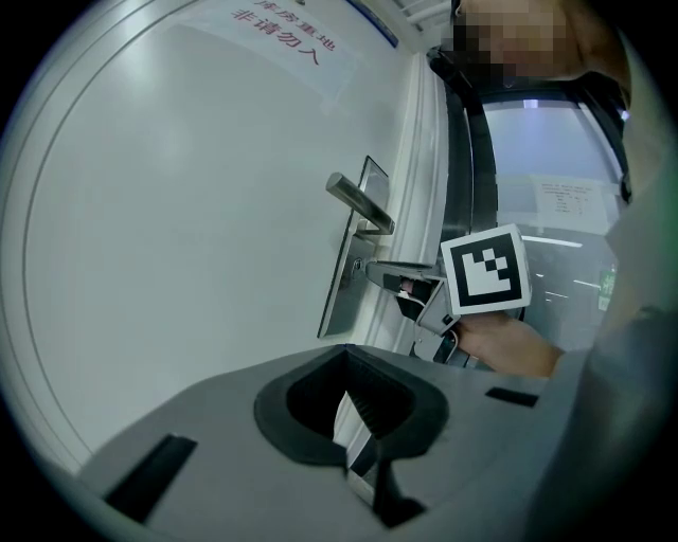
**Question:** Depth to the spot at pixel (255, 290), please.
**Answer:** 177 millimetres

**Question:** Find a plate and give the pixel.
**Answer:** (348, 269)

